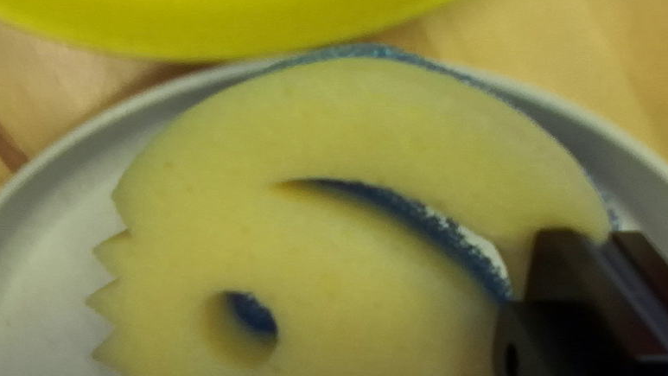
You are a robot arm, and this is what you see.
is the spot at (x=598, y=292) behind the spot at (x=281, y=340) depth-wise No
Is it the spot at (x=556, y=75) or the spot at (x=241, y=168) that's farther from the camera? That's the spot at (x=556, y=75).
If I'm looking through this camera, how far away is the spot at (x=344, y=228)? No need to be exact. Looks like 15 cm.
